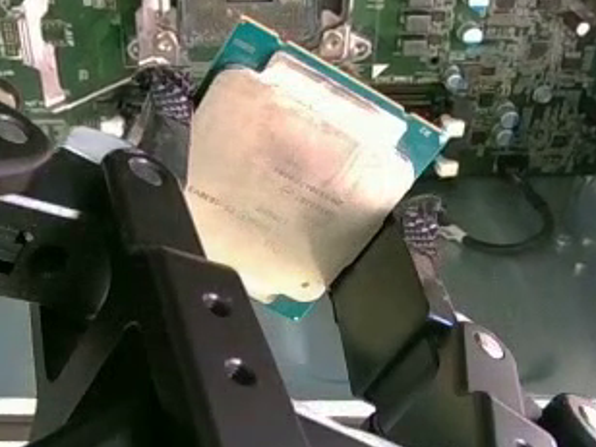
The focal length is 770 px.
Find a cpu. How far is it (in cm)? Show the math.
Location: (293, 190)
Endpoints: (192, 120), (377, 231)
Span in the image = sqrt((377 - 192)^2 + (231 - 120)^2) = 216 px
Actual span: about 4.1 cm
Distance = focal length * actual span / span in the image = 770 * 4.1 / 216 = 14.6 cm
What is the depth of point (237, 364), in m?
0.080
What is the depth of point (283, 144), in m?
0.141
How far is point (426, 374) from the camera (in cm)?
11.3
